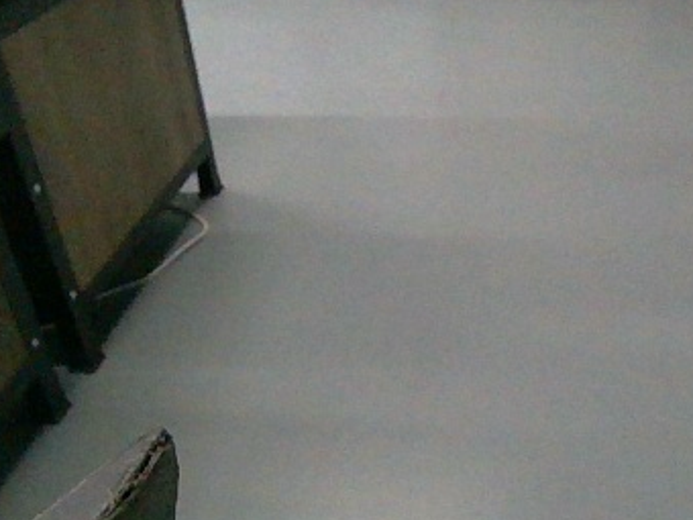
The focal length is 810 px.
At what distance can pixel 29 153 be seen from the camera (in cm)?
122.9

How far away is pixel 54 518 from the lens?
8.2 cm

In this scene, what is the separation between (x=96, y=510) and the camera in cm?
8.4

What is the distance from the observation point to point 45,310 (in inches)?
51.88

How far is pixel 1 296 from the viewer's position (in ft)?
3.953

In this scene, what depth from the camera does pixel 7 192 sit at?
3.990ft
